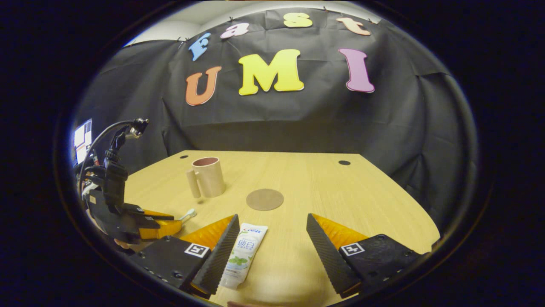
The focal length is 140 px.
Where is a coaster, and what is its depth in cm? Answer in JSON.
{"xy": [264, 199], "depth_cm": 33.1}
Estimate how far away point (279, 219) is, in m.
0.260
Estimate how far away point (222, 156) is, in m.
0.692
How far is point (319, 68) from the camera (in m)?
0.507
